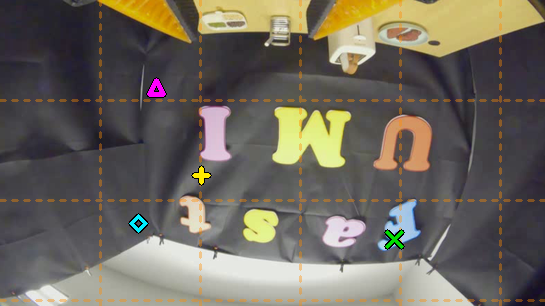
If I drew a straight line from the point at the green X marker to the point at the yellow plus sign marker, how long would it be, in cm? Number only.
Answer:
123.7
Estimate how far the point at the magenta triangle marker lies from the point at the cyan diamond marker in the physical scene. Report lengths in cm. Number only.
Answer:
91.4
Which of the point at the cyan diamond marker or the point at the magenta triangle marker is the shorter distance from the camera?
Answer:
point at the magenta triangle marker
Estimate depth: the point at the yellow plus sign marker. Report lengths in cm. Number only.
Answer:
109.8
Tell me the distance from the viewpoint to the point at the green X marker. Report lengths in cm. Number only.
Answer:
120.5
